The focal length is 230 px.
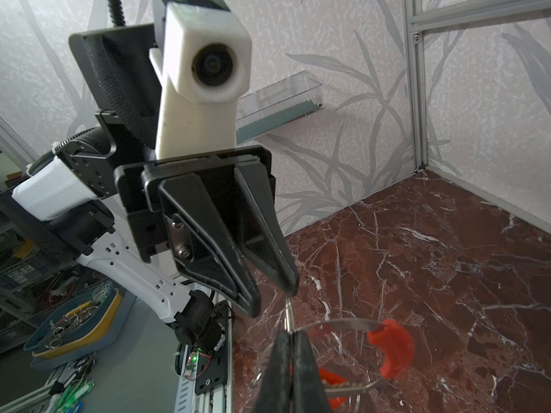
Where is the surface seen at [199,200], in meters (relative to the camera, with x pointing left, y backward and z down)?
(0.041, -0.129, -0.003)

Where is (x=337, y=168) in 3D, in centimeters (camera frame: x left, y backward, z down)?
(-21.0, -77.4, -12.1)

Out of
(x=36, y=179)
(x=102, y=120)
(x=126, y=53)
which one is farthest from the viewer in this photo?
(x=36, y=179)

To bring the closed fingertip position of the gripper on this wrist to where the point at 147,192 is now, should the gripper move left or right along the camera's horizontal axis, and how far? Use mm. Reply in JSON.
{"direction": "left", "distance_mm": 75}

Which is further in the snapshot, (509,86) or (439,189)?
(439,189)

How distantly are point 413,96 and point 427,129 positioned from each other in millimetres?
113

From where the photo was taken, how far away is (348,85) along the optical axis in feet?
2.162

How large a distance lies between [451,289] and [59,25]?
0.952m

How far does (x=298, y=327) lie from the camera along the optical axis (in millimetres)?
513

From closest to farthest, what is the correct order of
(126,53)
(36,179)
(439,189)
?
1. (126,53)
2. (36,179)
3. (439,189)

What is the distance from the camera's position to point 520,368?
12.56 inches

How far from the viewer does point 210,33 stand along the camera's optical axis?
0.338ft

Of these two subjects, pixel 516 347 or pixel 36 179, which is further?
pixel 516 347

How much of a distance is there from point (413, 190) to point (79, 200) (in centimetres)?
76.4

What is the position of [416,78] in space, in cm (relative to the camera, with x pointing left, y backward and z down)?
(-40.9, -65.4, -34.6)

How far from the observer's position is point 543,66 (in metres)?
0.385

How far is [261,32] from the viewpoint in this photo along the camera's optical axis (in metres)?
0.573

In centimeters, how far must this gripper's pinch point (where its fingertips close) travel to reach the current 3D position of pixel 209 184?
9.8

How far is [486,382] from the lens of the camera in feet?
1.060

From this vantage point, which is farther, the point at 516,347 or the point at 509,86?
the point at 509,86

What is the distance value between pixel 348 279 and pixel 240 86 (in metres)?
0.518

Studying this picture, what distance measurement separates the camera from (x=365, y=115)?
0.704m

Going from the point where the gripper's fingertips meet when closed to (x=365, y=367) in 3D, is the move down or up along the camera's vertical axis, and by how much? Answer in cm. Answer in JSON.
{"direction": "down", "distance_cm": 21.7}

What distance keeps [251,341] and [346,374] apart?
0.220m

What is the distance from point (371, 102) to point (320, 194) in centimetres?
31.2

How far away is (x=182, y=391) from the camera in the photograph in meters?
0.509

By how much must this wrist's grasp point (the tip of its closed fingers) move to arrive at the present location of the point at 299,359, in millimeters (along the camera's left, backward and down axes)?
(-3, 20, -5)
